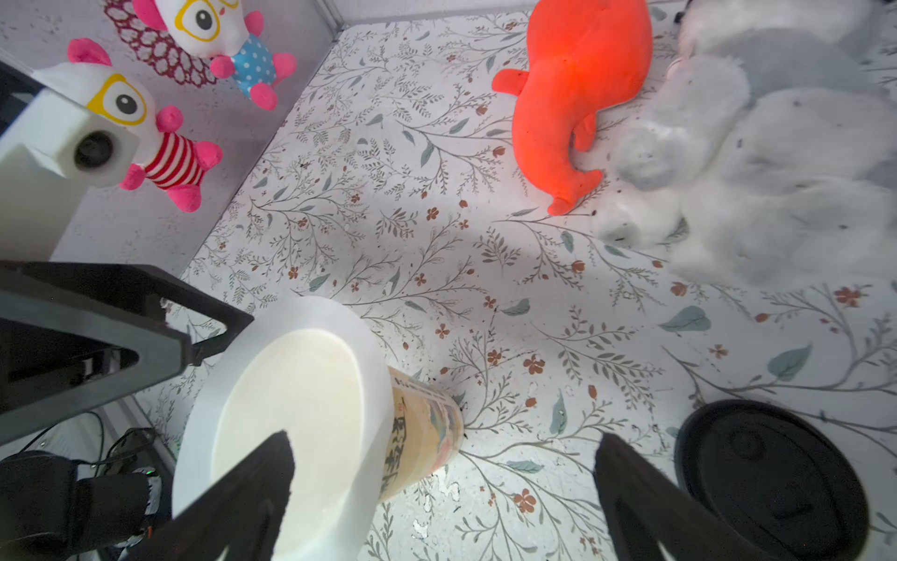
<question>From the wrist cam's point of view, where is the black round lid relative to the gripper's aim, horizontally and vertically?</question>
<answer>Shift 8.0in to the right and 4.2in down.</answer>
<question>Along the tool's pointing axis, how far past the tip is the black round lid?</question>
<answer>2.7in forward.</answer>
